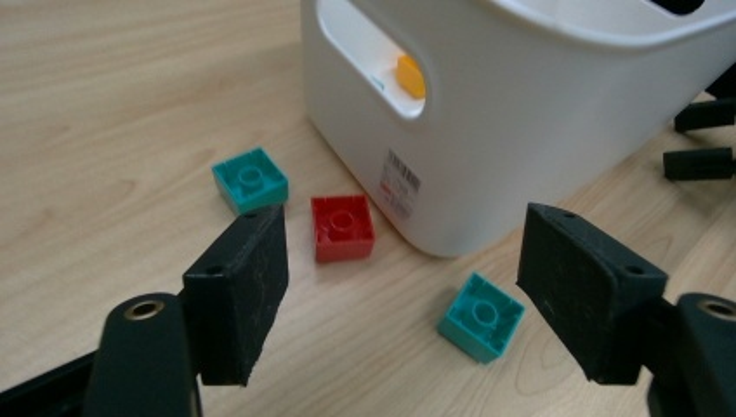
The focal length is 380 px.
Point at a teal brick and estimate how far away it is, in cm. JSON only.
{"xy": [250, 178], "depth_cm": 22.0}
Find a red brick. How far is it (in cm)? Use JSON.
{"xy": [344, 228], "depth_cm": 21.5}
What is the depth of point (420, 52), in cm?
13.8
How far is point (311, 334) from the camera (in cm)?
19.1
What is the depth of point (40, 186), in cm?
21.4
